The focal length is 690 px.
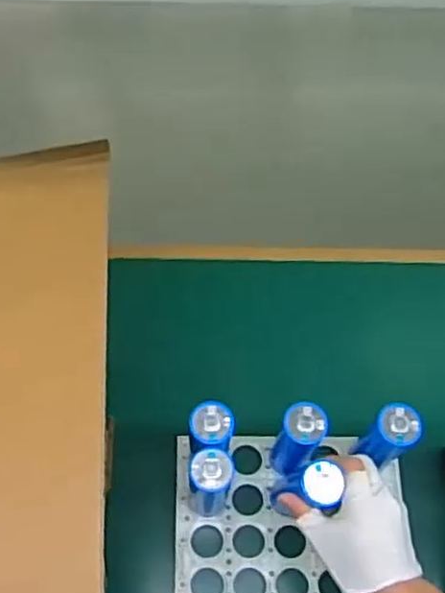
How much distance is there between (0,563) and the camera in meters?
0.46

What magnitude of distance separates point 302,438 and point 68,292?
0.808ft

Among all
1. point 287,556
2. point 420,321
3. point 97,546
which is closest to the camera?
point 97,546

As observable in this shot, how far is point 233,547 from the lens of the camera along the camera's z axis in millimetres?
689

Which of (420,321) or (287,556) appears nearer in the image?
(287,556)

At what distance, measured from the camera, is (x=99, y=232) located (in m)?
0.58

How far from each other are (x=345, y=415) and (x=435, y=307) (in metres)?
0.19

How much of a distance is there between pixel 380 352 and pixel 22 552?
1.993 feet

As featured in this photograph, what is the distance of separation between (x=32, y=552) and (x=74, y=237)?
0.26 m

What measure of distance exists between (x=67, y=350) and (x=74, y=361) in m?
0.01

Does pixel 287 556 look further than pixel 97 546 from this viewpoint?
Yes

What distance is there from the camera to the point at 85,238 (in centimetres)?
57.3

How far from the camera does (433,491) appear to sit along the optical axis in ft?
2.35

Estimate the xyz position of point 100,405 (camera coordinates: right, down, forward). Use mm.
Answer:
(-87, 79, 485)

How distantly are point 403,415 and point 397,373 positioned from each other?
29.8cm

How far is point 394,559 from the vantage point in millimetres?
556

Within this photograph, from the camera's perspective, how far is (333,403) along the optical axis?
37.40 inches

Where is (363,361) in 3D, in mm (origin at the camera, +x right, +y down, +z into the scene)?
(196, 92, 953)

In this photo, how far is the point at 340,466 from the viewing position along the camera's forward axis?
595 mm

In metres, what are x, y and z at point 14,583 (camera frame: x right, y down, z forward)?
(-0.142, 0.197, 0.453)

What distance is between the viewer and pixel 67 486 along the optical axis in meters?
0.47

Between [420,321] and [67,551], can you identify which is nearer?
[67,551]

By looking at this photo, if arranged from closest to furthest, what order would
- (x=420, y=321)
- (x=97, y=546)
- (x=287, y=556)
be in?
(x=97, y=546)
(x=287, y=556)
(x=420, y=321)
